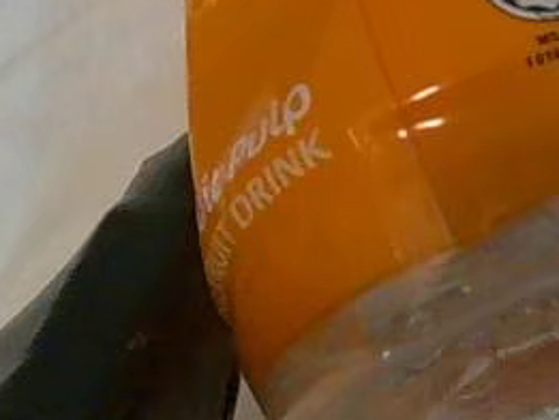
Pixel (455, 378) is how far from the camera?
Its depth is about 0.076 metres.
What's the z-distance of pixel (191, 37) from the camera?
The camera is 0.081 metres from pixel (191, 37).
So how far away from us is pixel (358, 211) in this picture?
0.062 metres or so.
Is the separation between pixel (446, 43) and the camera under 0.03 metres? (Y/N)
N
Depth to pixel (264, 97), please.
That's 0.070 metres.
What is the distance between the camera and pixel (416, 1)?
Depth: 0.063 metres.
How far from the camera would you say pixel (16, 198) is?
Looks like 0.147 metres.
